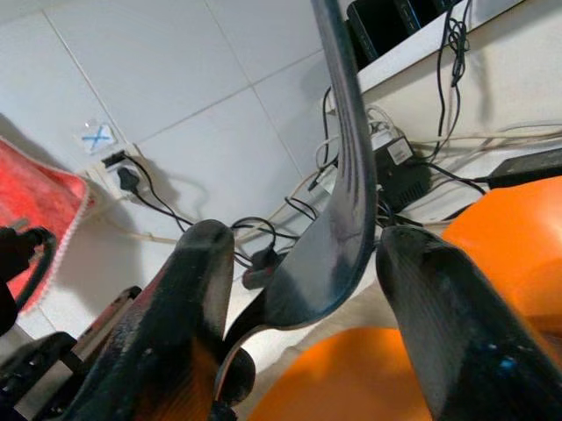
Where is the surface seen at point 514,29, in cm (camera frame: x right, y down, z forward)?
(26.4, -19.8, 39.7)

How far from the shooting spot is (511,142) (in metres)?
0.459

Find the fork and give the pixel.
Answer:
(343,167)

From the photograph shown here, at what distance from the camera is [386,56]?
1.877 ft

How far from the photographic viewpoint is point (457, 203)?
0.492m

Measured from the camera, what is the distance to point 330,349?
31.9 cm

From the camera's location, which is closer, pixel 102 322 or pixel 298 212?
pixel 102 322

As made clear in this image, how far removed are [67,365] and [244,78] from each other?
2.283 feet

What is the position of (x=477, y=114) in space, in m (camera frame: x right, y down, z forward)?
(0.275, -0.126, 0.489)

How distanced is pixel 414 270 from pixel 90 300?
0.699m

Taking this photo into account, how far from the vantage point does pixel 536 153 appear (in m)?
0.428

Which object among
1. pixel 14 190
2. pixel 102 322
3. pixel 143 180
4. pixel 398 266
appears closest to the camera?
pixel 398 266

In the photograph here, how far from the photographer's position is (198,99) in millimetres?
713

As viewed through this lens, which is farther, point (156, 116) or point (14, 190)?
point (156, 116)

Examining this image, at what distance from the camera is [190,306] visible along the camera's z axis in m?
0.063

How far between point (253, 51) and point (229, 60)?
5.8 centimetres

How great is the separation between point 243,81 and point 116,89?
249 mm

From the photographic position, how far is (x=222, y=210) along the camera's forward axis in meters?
0.727
